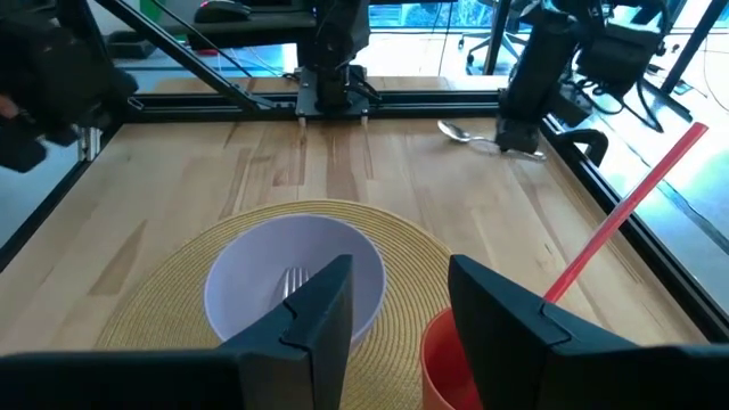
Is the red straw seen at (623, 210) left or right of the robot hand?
right
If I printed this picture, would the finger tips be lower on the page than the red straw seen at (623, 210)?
yes
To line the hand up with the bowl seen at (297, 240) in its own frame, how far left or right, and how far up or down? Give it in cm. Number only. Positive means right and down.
(-8, 10)
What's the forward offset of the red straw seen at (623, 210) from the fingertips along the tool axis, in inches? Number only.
4
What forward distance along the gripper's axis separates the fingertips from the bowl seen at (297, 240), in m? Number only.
0.23
